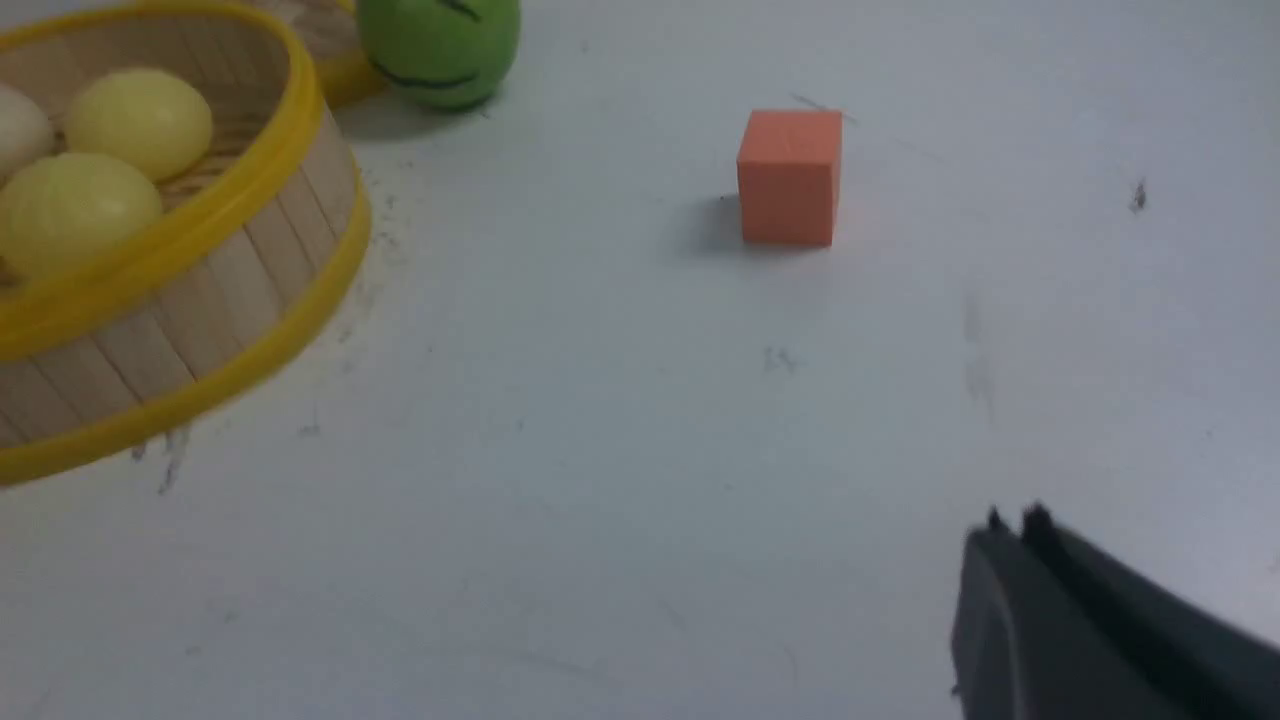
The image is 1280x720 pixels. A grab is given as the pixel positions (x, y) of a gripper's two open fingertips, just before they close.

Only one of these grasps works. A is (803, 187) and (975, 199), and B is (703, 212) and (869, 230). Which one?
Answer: B

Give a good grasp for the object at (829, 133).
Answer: [[719, 195], [869, 200]]

